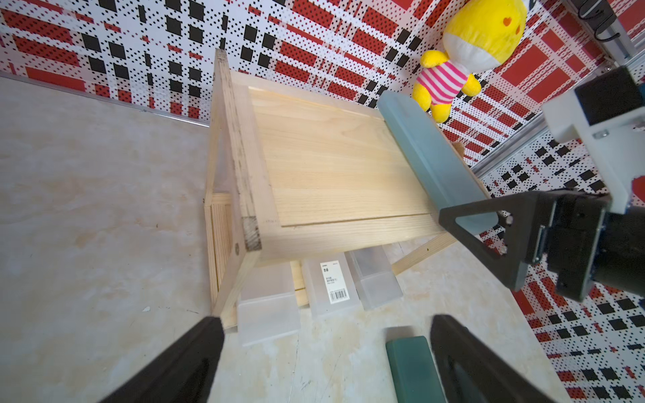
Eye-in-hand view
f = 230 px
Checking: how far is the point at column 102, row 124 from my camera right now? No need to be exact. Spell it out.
Three hundred fifty-nine millimetres.
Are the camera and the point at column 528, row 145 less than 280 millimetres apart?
No.
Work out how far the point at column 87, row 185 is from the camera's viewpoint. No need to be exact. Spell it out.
Three hundred three millimetres.
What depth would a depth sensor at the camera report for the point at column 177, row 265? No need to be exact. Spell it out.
Three hundred millimetres.
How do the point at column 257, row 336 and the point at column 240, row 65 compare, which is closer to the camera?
The point at column 257, row 336.
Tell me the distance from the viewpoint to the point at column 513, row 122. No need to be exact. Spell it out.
Six hundred fifty-seven millimetres.
